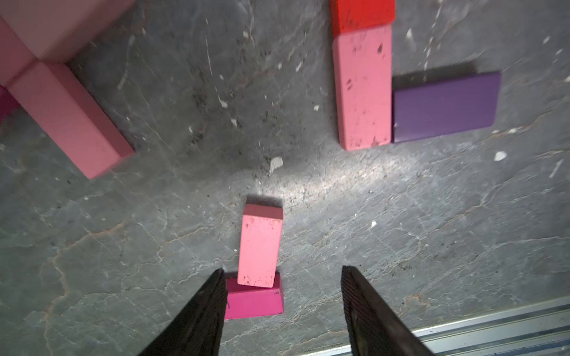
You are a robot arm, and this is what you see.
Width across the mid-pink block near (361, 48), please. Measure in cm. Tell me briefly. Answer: The mid-pink block near (361, 48) measures 3 cm across.
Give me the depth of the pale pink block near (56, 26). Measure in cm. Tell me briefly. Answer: The range from the camera to the pale pink block near (56, 26) is 10 cm.
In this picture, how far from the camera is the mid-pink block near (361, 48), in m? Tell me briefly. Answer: Looking through the camera, the mid-pink block near (361, 48) is about 0.11 m away.
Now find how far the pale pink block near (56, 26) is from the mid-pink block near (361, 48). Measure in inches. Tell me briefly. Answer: Straight-line distance, the mid-pink block near (361, 48) to the pale pink block near (56, 26): 6 in.
